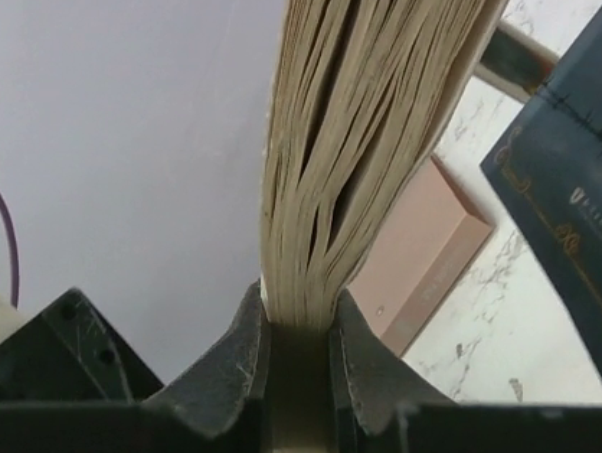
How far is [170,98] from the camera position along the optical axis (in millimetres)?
622

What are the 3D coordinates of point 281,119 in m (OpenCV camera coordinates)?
(-0.003, -0.018, 0.094)

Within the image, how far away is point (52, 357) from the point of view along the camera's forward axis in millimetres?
303

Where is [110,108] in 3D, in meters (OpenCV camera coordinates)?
(-0.211, -0.130, 0.624)

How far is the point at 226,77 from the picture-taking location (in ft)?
2.007

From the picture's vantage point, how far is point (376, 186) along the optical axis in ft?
0.329

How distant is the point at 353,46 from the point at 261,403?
5.5cm

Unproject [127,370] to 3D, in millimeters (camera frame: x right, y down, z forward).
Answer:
(-94, 78, 308)

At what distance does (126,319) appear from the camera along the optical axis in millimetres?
803

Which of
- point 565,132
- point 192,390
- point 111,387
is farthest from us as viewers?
point 111,387

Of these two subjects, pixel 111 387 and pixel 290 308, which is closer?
pixel 290 308

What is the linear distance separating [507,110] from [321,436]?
0.375 meters

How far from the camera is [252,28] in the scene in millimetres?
583

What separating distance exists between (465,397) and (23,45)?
540mm

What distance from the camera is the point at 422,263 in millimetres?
418

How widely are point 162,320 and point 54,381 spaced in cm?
51.2

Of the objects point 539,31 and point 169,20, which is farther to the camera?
point 169,20

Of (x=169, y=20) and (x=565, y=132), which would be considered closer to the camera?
(x=565, y=132)

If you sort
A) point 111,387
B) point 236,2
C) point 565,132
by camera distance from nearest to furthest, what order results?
point 565,132
point 111,387
point 236,2

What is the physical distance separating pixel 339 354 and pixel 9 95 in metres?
0.626

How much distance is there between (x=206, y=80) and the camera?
24.08 inches

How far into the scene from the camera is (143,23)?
22.65 inches

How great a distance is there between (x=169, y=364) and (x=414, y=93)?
0.829 metres
